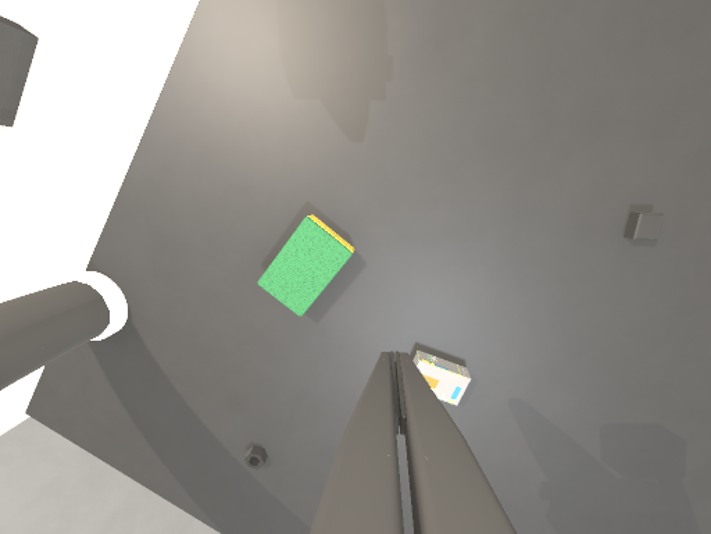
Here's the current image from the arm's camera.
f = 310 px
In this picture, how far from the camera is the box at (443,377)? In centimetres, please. About 35.5 cm
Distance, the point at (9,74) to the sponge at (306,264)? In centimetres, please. About 155.3 cm
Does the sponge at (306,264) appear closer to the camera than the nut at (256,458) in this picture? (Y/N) Y
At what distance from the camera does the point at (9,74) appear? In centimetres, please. About 109.4 cm
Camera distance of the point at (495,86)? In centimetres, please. About 29.8 cm
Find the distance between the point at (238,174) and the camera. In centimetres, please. About 34.5 cm
